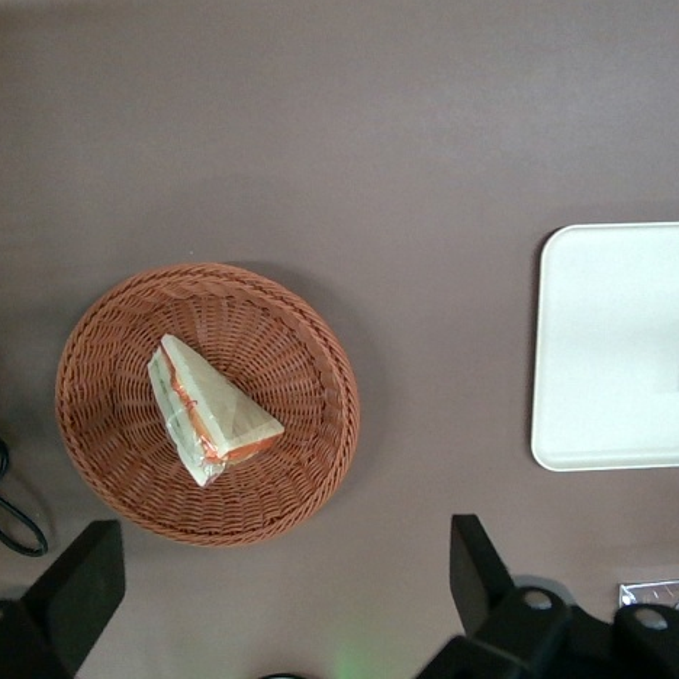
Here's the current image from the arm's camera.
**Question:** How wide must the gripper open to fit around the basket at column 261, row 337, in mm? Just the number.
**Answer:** 289

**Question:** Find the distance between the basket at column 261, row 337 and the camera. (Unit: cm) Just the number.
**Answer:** 56.4

